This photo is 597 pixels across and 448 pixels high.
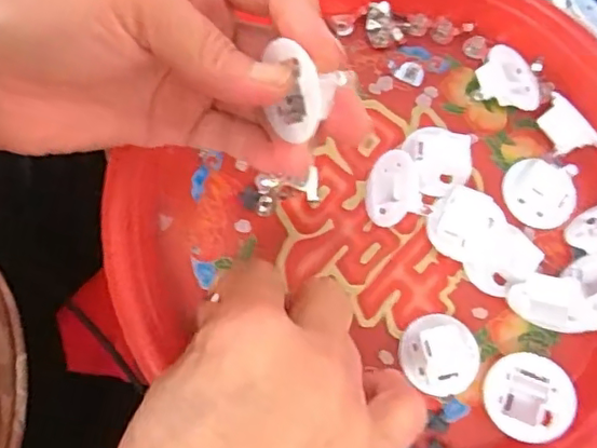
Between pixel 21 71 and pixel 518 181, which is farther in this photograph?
pixel 518 181

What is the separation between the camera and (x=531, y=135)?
0.989 feet

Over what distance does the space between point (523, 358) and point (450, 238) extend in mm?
57

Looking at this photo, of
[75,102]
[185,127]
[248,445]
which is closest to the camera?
[248,445]

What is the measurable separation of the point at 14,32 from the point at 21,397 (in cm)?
23.1

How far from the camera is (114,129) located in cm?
22.3

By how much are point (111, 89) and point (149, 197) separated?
3.09 inches

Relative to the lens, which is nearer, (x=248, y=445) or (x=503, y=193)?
(x=248, y=445)

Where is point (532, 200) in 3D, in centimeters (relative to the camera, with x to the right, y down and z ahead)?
(10.6, -1.1, 28.9)

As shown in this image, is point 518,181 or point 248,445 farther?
point 518,181

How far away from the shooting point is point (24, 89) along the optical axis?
0.193 meters

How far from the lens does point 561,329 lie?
0.900 ft

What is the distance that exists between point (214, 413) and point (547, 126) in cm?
20.7

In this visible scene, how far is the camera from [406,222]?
0.938 feet

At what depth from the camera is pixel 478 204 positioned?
0.278m

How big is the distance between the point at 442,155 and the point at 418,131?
16 mm

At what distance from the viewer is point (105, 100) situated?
208 mm

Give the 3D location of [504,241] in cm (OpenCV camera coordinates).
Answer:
(9.0, 0.7, 27.8)

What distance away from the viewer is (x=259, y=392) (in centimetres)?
17.6

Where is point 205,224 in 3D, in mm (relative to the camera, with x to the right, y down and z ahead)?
(-42, 0, 280)

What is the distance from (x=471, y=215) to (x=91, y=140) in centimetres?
16.3

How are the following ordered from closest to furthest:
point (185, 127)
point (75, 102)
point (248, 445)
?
point (248, 445)
point (75, 102)
point (185, 127)

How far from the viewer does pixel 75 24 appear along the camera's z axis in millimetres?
183
